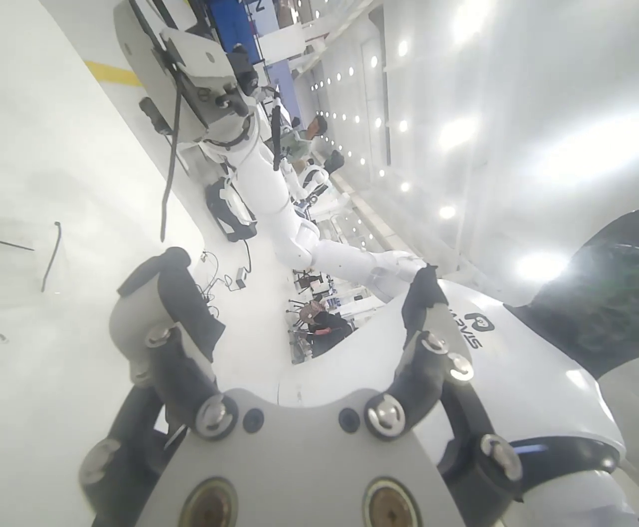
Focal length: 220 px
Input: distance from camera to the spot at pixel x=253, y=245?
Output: 358.2 cm
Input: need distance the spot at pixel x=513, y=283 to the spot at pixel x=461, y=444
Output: 530.9 cm
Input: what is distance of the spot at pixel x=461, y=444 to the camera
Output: 6.9 cm
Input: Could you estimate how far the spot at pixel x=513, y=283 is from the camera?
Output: 394.9 cm
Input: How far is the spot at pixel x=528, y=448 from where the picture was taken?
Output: 24.6 cm
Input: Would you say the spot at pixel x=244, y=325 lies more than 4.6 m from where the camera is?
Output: No
